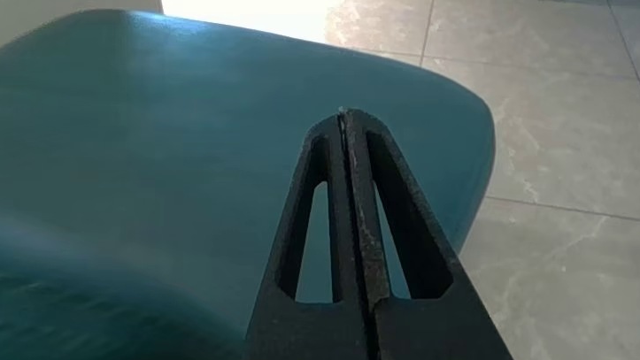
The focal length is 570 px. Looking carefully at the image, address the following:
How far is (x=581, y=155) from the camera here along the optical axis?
133.3 cm

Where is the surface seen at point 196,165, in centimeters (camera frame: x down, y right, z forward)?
(-0.9, -7.9, 36.4)

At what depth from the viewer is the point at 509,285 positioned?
1048 millimetres

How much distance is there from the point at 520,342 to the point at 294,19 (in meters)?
1.263

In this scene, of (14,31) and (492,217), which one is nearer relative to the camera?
(14,31)

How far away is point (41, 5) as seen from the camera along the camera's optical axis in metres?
0.764

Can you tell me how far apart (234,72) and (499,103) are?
1199 mm

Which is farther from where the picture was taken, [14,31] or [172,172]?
[14,31]

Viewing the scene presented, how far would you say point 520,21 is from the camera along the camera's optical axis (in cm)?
184.4

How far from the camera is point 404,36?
1768 millimetres

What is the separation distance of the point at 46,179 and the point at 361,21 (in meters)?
1.611

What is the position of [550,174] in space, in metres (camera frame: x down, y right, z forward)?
(-0.013, 0.509, 1.282)

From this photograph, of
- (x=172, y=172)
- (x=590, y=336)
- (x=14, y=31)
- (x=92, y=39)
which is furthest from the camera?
(x=590, y=336)

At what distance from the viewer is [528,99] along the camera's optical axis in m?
1.505

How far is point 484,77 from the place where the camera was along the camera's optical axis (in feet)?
5.210

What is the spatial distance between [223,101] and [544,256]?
0.885m

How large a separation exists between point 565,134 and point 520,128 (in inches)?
4.09

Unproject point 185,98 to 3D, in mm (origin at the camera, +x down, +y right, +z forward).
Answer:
(-57, -94, 393)

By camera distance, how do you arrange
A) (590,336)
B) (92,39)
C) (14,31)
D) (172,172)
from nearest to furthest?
1. (172,172)
2. (92,39)
3. (14,31)
4. (590,336)

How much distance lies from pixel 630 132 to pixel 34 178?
141.9 cm

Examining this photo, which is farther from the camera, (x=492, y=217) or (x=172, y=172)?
(x=492, y=217)

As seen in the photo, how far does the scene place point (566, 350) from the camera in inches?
37.39

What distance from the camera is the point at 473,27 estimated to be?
5.943 feet
